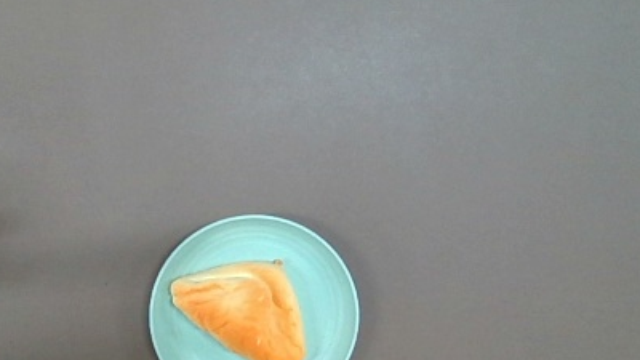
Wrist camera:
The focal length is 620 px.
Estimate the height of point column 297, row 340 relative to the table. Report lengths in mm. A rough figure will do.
25 mm.
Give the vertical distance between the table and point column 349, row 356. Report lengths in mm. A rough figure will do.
18 mm.
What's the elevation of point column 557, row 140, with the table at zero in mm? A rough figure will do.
0 mm.
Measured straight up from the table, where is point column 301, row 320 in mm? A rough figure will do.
17 mm.
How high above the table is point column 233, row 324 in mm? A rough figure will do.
41 mm.
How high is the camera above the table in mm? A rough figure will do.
592 mm.
